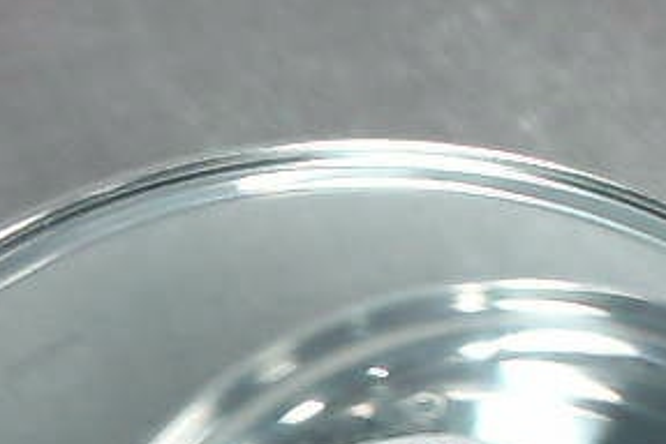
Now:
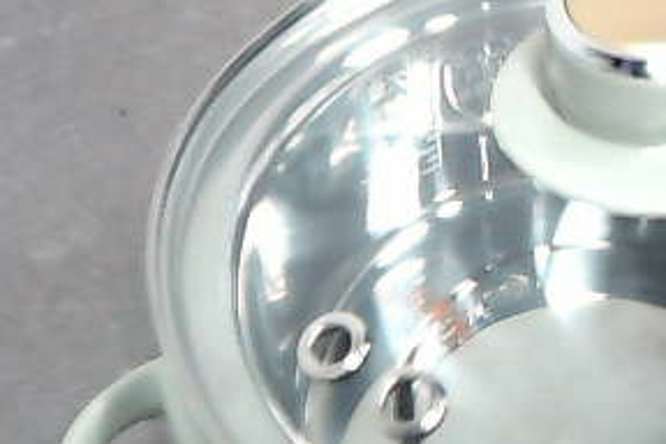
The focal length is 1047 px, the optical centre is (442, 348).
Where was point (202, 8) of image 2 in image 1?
[91, 181]
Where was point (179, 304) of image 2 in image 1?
out of view
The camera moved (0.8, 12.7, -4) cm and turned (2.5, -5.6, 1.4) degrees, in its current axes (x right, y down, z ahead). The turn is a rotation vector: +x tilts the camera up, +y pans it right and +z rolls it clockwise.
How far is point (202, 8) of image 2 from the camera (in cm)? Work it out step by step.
Match in image 1: (91, 181)
Lens distortion: small
Corrected for the turn = (91, 181) rotated by (-2.5, 5.6, -1.4) degrees = (200, 239)
Shift in y = 239 - 8 = 231 px
Pixels from centre = 239 - 348 = -109 px
Depth = (focal length × move down - pixels from centre × move ahead) / shift = (1047 × 12.7 - (-109) × (-4)) / 231 = (13296.9 - 436) / 231 = 12860.9 / 231 = 55.7 cm
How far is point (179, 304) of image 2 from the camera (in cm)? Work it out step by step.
Match in image 1: out of view, so can't triangulate
Depth by eye ≈ 25.7 cm
